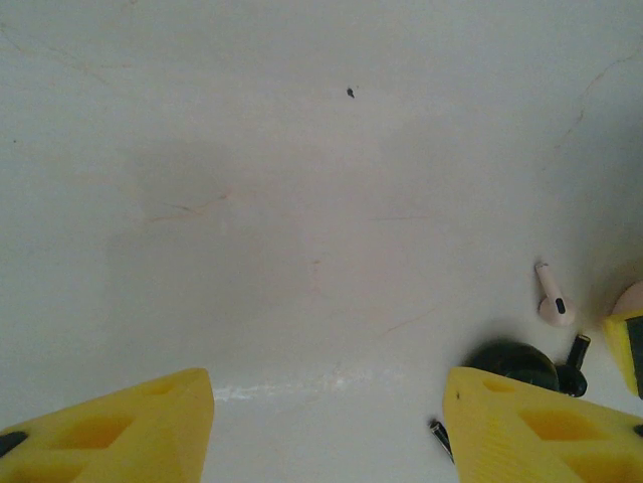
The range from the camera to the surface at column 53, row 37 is 114 mm.
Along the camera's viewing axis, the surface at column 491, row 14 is 159 mm out.
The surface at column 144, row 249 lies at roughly 131 mm from the camera.
